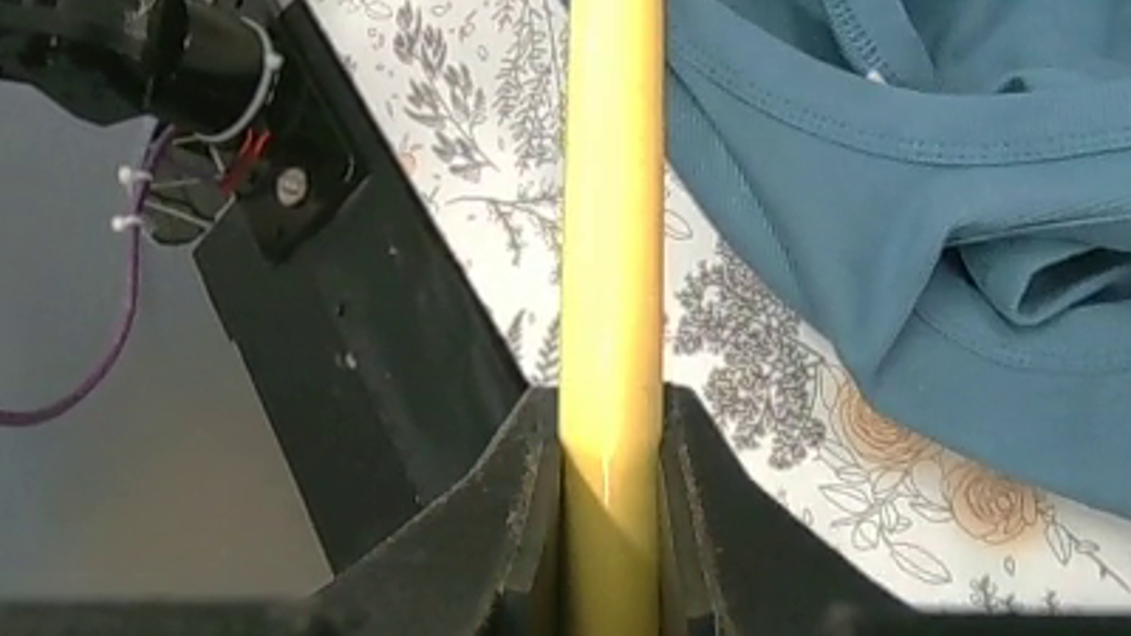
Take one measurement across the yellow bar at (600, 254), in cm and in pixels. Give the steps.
Real size ≈ 1.1 cm
Endpoints: (563, 254), (659, 254)
Apparent size = 659 - 563 = 96 px
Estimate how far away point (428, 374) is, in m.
0.469
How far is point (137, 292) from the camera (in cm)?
59.5
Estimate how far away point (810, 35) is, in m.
0.330
